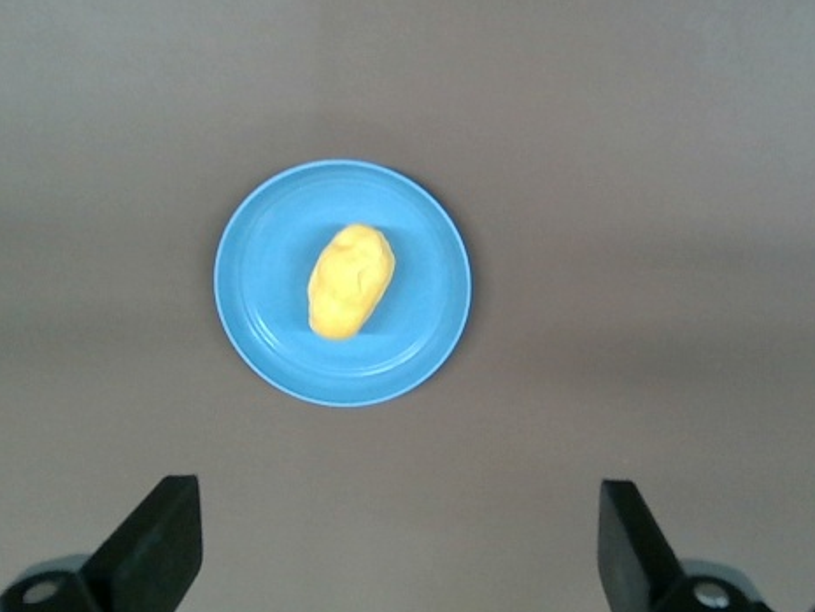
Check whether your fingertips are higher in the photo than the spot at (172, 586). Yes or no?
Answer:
Yes
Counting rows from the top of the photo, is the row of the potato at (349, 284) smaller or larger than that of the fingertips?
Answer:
Smaller
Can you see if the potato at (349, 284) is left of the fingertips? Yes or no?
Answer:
Yes
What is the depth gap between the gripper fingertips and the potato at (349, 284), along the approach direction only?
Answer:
Around 326 millimetres
